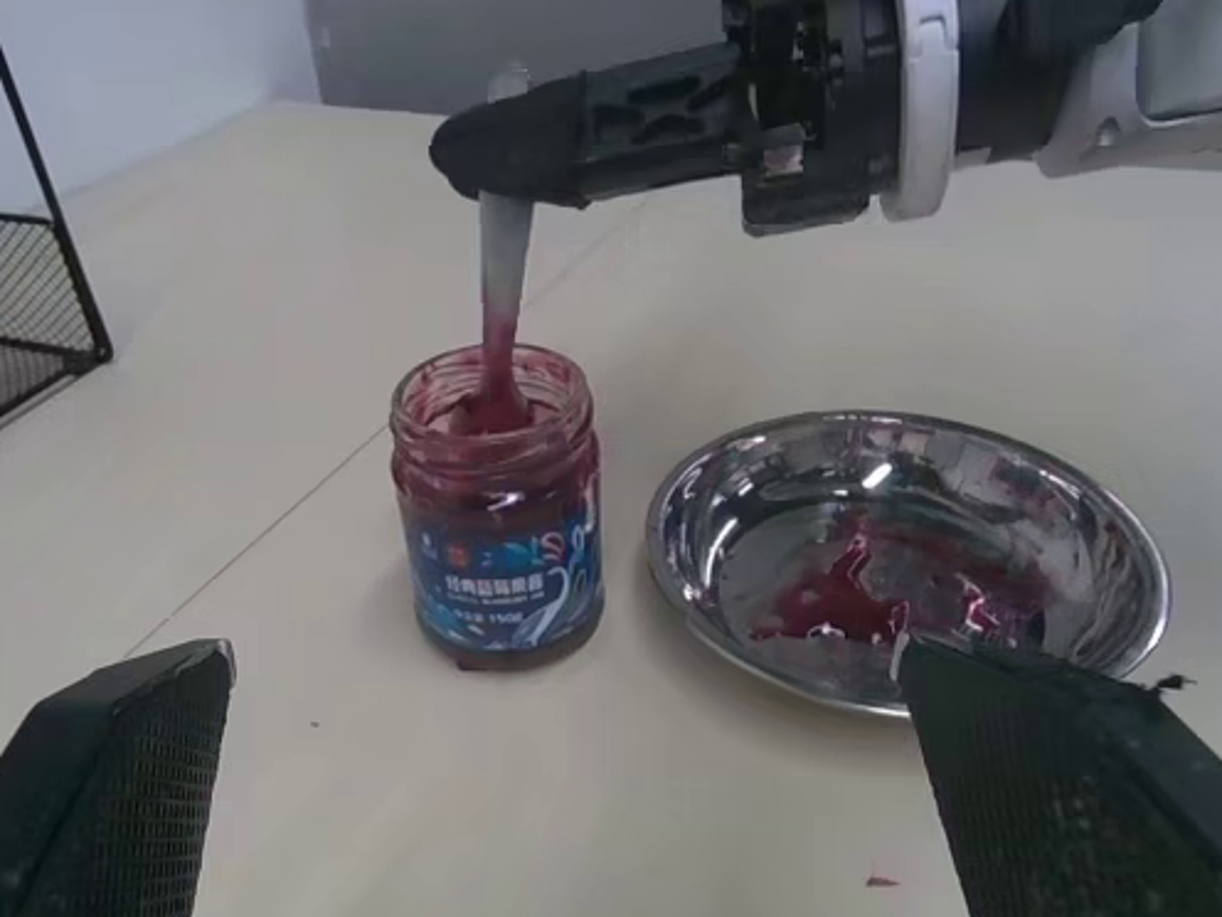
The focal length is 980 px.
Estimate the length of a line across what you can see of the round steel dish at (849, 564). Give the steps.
True size ≈ 13.5 cm
Edges: (651, 564), (1164, 564)
Size in the image = 1164 − 651 = 513 px
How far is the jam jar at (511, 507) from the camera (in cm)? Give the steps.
True size ≈ 5.1 cm
Edges: (402, 513), (596, 503)
Size in the image = √((596 − 402)² + (513 − 503)²) = 194 px
Distance = focal length × true size / size in the image = 980 × 5.1 / 194 = 25.8 cm
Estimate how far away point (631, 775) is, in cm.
24.9
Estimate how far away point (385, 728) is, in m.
0.27
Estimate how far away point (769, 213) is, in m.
0.23
